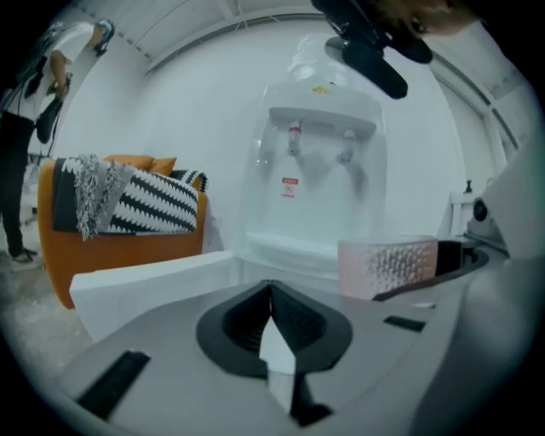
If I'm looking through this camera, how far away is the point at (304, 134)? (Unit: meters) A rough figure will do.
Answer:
0.26 m
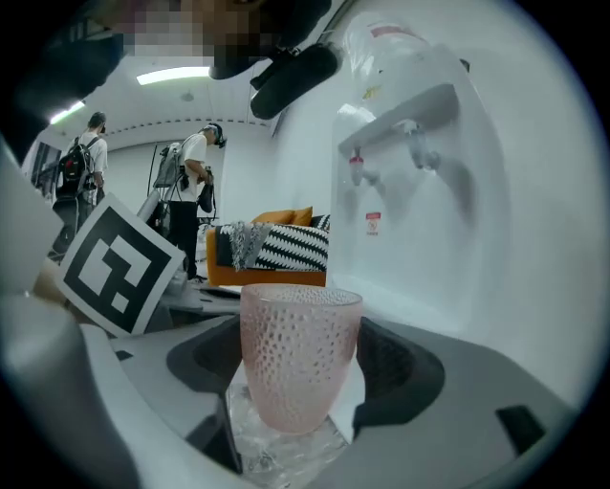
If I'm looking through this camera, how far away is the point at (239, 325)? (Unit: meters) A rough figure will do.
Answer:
0.08 m
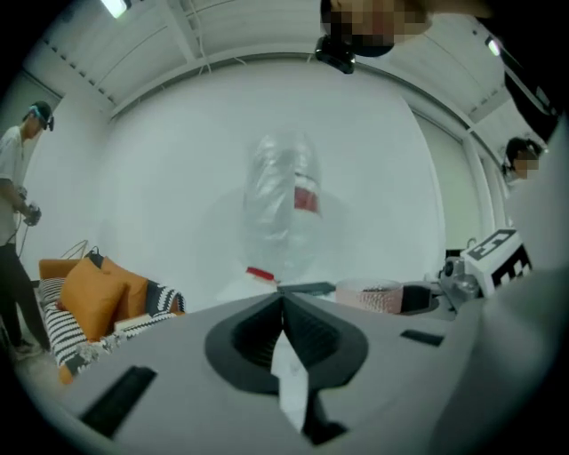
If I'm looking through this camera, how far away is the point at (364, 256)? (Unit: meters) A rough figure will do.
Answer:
0.57 m
